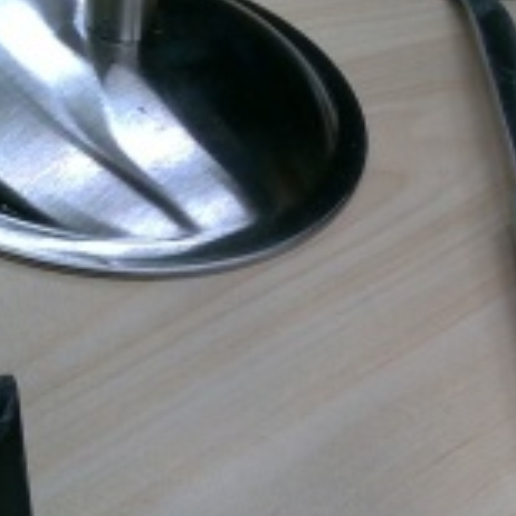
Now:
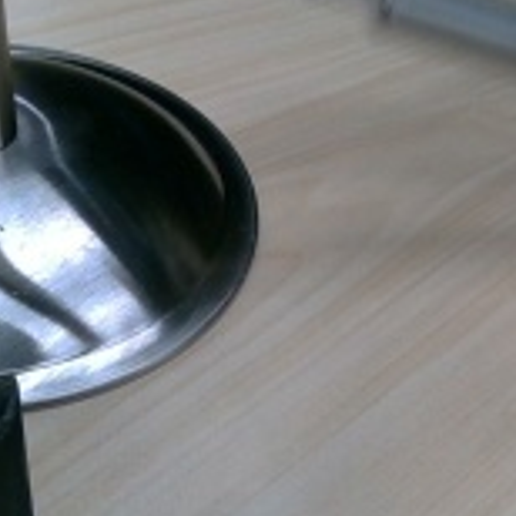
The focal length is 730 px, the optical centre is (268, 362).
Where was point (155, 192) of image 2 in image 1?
[272, 103]
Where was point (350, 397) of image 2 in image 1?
[447, 303]
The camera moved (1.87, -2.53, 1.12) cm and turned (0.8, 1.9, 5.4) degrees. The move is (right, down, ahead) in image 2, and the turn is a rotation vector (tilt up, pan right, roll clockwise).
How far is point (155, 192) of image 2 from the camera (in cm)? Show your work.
In image 1: (272, 103)
Lens distortion: small
Without the rotation = (272, 103) rotated by (-0.8, -1.9, -5.4) degrees = (224, 116)
Parallax in y = 116 − 192 = -76 px
Pixels from centre = 116 − 362 = -246 px
Depth = (focal length × move down − pixels from centre × move ahead) ÷ parallax = (730 × (-2.53) − (-246) × 1.12) ÷ (-76) = (-1846.9 − (-275.52)) ÷ (-76) = -1571.38 ÷ (-76) = 20.7 cm
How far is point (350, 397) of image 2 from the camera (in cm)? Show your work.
In image 1: (447, 303)
Lens distortion: small
Without the rotation = (447, 303) rotated by (-0.8, -1.9, -5.4) degrees = (416, 298)
Parallax in y = 298 − 397 = -99 px
Pixels from centre = 298 − 362 = -64 px
Depth = (focal length × move down − pixels from centre × move ahead) ÷ parallax = (730 × (-2.53) − (-64) × 1.12) ÷ (-99) = (-1846.9 − (-71.68)) ÷ (-99) = -1775.22 ÷ (-99) = 17.9 cm
